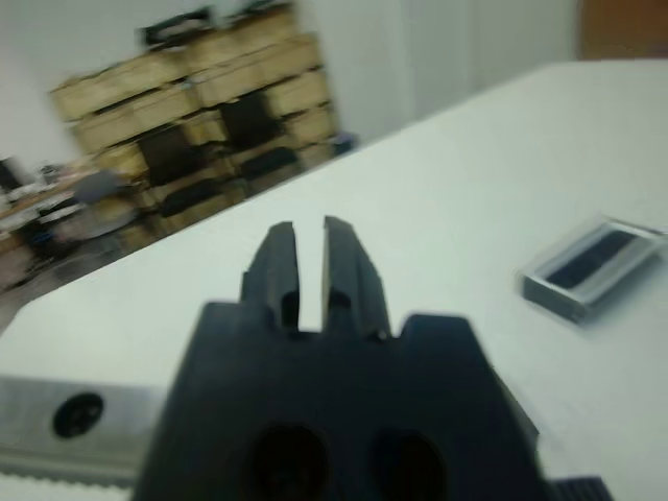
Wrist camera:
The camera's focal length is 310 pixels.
Operator: I want to know how far the surface at <164, 219> is from the camera. In centimetres, please. Roughly is fine. Don't use digits.
Robot: Two hundred twenty-one centimetres.
Operator: what's the real distance the surface at <58, 44> to the surface at <164, 219>
In centimetres, please. Roughly is fine. Don't use digits.
Robot: One hundred fifty-two centimetres.
Operator: Give me the depth of the surface at <556, 38>. In centimetres, please. Roughly is fine. Don't use digits.
Robot: Two hundred ten centimetres.
Operator: is the camera less than 100 centimetres away from the surface at <58, 44>
Write 1 for yes and 0 for no.
Robot: 0
Operator: How far into the scene is the surface at <195, 124>, counting from the camera, in centimetres? Roughly is fine. Don't use digits.
Robot: Two hundred forty-four centimetres.
